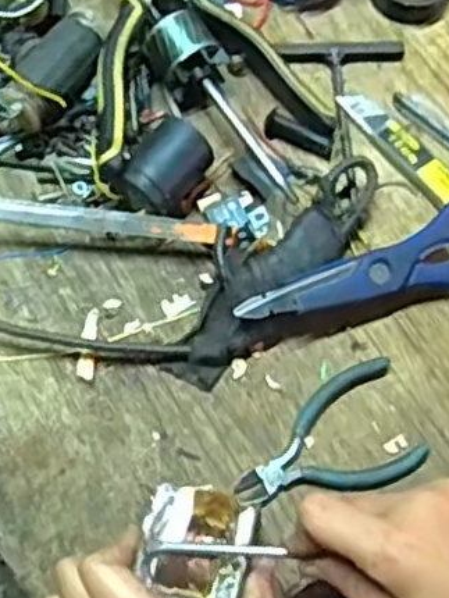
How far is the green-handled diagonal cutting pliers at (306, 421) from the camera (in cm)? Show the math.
Edges: (236, 497), (389, 360)
Actual size across the line of sight ≈ 11.8 cm
Size in pixels = √((389 − 236)² + (497 − 360)²) = 205 px
Focal length ≈ 880 px
Depth = focal length × actual size ÷ size in pixels = 880 × 11.8 ÷ 205 = 50.7 cm
